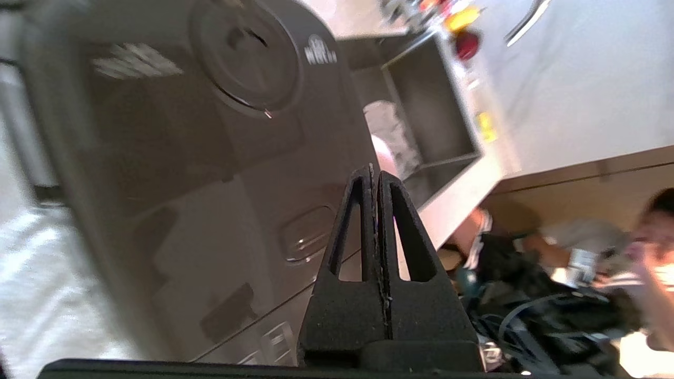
the surface at [564, 99] → the surface at [594, 114] length (m) = 0.09
distance camera to the surface at [468, 42] (m) = 0.96
the surface at [540, 119] distance from viewpoint (m) = 1.01
depth at the surface at [564, 99] (m) = 0.96
Distance (the surface at [540, 119], the surface at [522, 128]) (m) = 0.05
